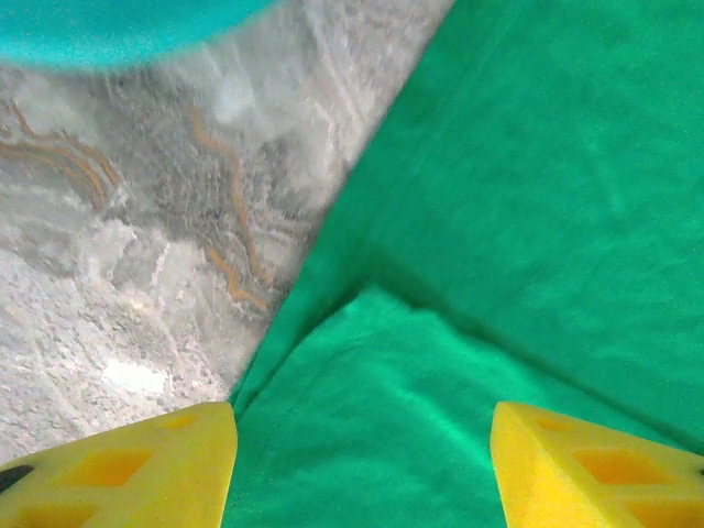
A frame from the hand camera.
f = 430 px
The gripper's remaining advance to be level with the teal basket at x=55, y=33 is 65 millimeters.
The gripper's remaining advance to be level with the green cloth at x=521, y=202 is 83 millimeters.
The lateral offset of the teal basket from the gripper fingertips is 86 millimeters left.
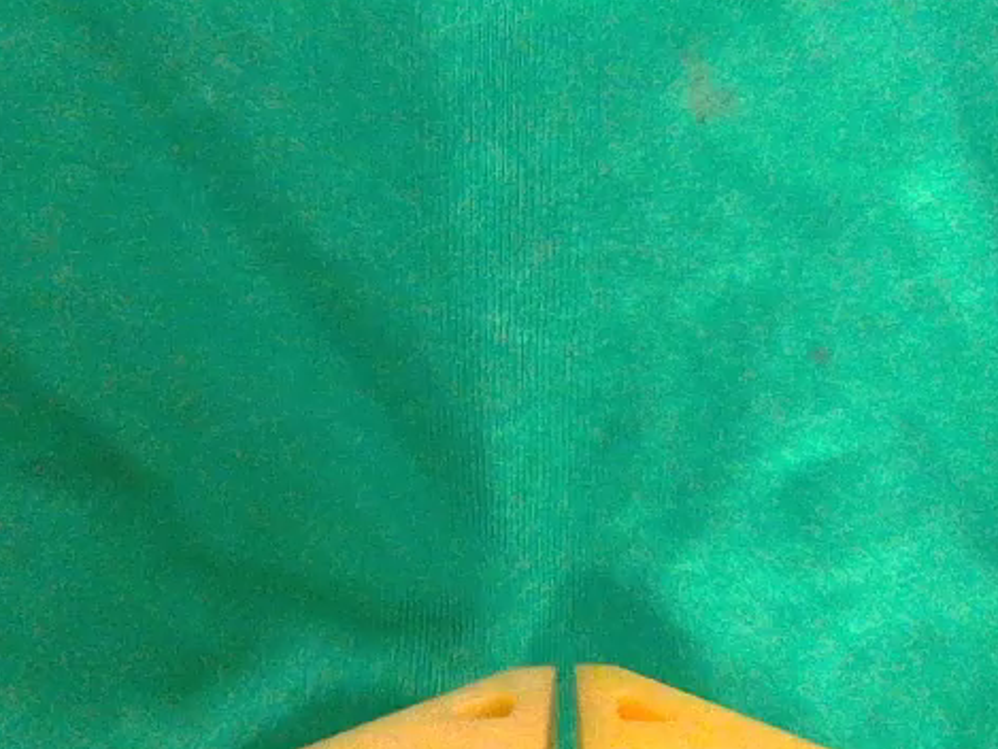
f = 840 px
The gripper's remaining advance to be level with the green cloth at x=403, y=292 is 17 millimeters.
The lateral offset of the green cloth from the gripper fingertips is 18 millimeters left.
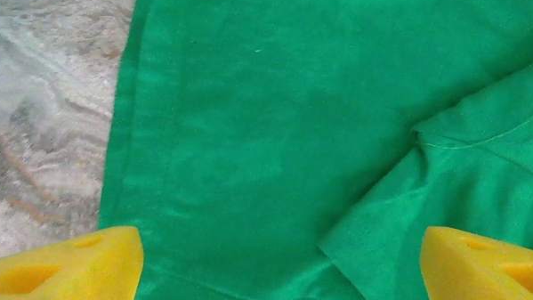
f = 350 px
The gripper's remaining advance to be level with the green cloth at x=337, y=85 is 99 millimeters.
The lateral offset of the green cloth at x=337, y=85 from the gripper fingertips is 29 millimeters right.
